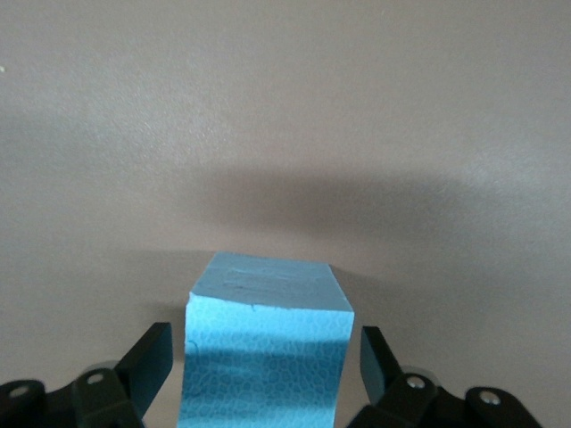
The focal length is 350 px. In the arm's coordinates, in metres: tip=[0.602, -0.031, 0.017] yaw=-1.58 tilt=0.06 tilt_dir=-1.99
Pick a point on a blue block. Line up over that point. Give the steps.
Blue block: pixel (268, 356)
Going straight down, the gripper lands at: (266, 348)
Error right in the image ≈ 0.002 m
Error up in the image ≈ 0.020 m, after correcting for the viewing angle (in raw pixels, the point is below the landing spot)
Image right, in the arm's axes = (cos(yaw), sin(yaw)) = (cos(-1.58), sin(-1.58)) = (-0.009, -1.000)
Image up, in the arm's axes = (-sin(yaw), cos(yaw)) = (1.000, -0.009)
Move = error right * image right + error up * image up = 0.002 * (-0.009, -1.000) + 0.020 * (1.000, -0.009) = (0.020, -0.002) m
Goal = tip + move = (0.602, -0.031) + (0.020, -0.002) = (0.622, -0.033) m
Length of the move = sqrt(0.020^2 + (-0.002)^2) = 0.02010 m
Lined up before the move (within 0.02 m)? 0.02010 >= 0.02, so no
